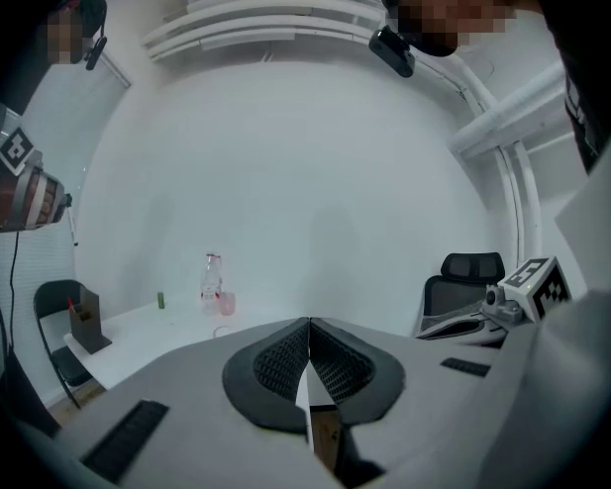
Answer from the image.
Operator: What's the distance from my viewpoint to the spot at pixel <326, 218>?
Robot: I'd say 738 mm.
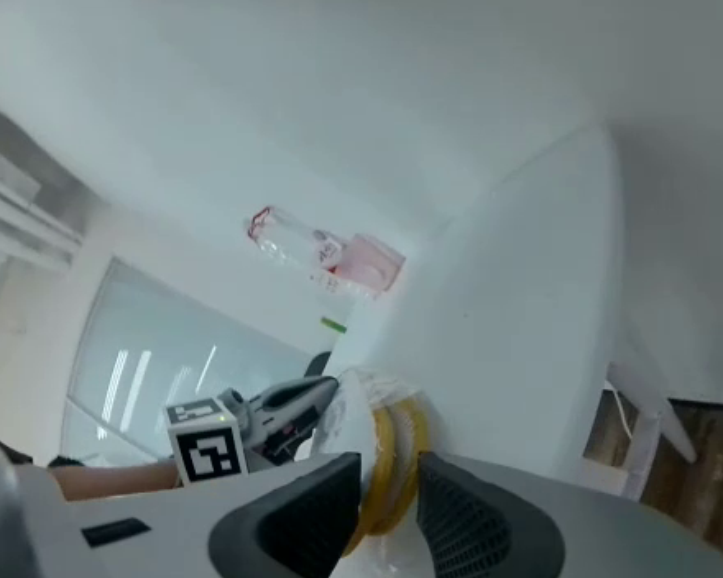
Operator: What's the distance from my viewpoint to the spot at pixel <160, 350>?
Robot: I'd say 1399 mm.
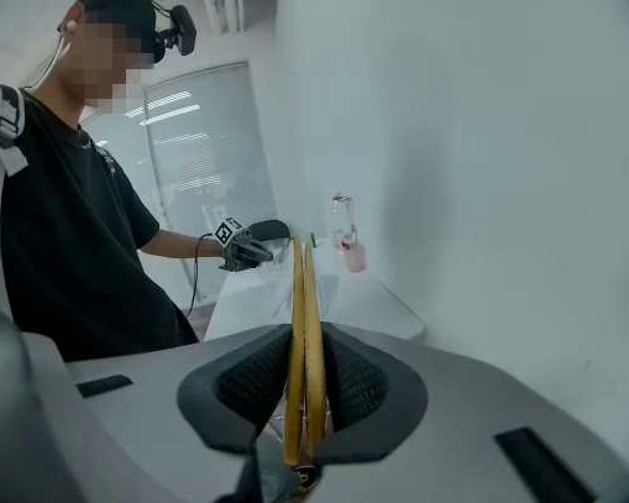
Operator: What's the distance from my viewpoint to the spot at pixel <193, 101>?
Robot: I'd say 1238 mm.
